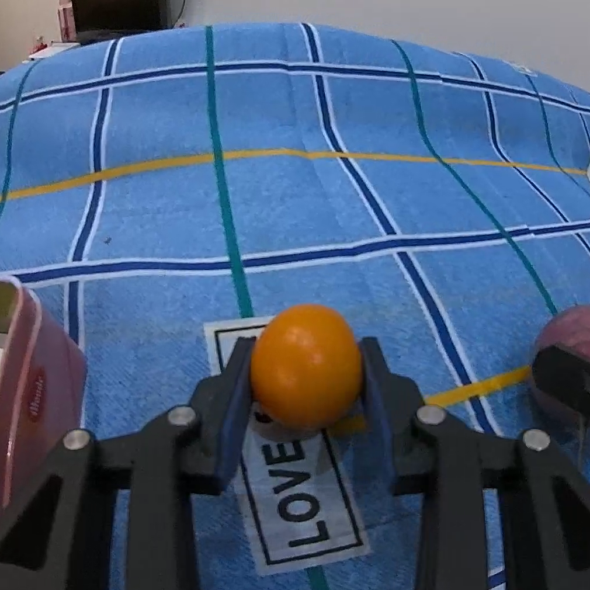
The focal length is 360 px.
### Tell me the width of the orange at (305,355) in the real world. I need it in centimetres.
Probably around 3.2 centimetres.

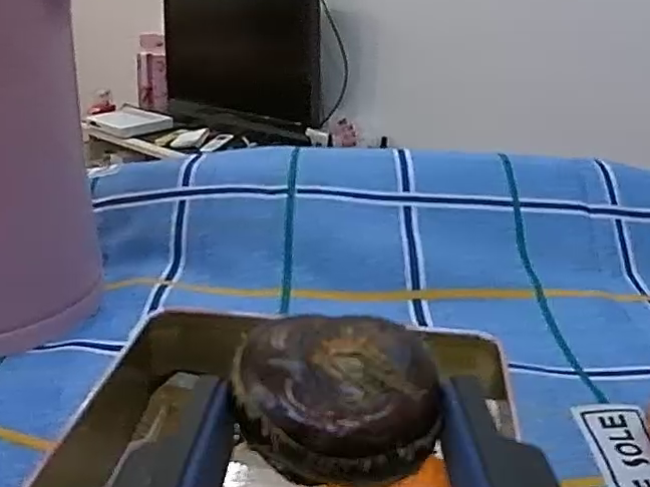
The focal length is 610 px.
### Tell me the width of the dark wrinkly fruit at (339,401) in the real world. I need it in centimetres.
Probably around 3.8 centimetres.

